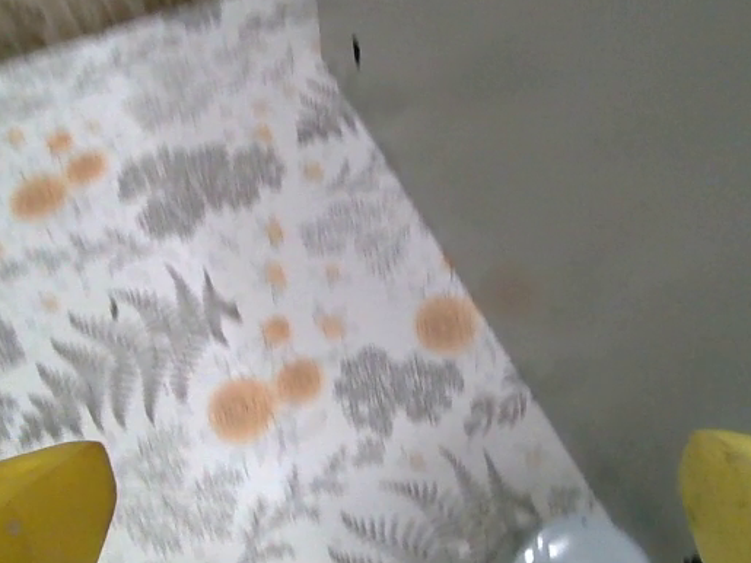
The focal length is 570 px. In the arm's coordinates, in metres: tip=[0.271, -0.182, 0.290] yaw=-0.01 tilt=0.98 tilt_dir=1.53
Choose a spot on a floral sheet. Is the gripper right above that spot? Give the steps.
Floral sheet: at (180, 269)
Going straight down, the gripper lands at: (373, 553)
Gap right in the image ≈ -0.142 m
Gap up in the image ≈ 0.185 m
Image right, in the arm's axes = (cos(yaw), sin(yaw)) = (cos(-0.01), sin(-0.01)) = (1.000, -0.010)
Image up, in the arm's axes = (-sin(yaw), cos(yaw)) = (0.010, 1.000)
Move = gap right · image right + gap up · image up = -0.142 · (1.000, -0.010) + 0.185 · (0.010, 1.000) = (-0.140, 0.186) m
Goal = tip + move = (0.271, -0.182) + (-0.140, 0.186) = (0.131, 0.004) m
Length of the move = √((-0.140)² + 0.186²) = 0.233 m
Lined up (within 0.02 m)? 0.233 ≥ 0.02, so no
